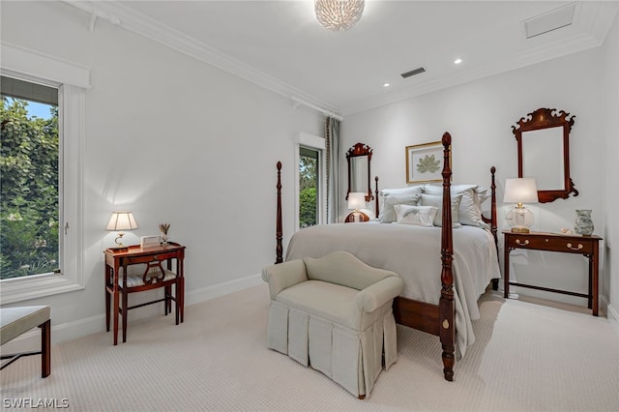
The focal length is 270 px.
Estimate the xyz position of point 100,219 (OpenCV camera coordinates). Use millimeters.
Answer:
(-1912, 119, 2498)

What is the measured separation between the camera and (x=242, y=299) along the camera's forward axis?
3.28 metres

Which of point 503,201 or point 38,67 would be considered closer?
point 38,67

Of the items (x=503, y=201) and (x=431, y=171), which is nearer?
(x=503, y=201)

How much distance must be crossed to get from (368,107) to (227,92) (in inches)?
99.2

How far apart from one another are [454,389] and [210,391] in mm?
1504

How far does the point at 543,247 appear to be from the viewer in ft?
9.80

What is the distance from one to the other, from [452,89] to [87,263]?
485 cm

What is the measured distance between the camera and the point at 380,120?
474 centimetres

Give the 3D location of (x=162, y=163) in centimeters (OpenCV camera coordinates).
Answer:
(-157, -45, 291)

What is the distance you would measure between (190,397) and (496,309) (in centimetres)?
304

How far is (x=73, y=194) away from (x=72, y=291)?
831 mm

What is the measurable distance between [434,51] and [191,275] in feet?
12.9

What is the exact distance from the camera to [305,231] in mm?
2883

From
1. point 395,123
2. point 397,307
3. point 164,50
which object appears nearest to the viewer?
point 397,307

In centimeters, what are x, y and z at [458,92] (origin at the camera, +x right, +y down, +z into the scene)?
(214, -163, 391)

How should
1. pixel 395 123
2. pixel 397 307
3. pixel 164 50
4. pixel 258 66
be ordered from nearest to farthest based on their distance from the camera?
pixel 397 307 < pixel 164 50 < pixel 258 66 < pixel 395 123

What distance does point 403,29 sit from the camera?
287 cm

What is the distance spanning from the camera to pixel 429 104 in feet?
13.7

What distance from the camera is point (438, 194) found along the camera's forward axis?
3.51m

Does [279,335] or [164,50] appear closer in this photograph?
[279,335]

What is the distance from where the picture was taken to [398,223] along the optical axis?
3.23 meters

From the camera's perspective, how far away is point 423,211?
126 inches
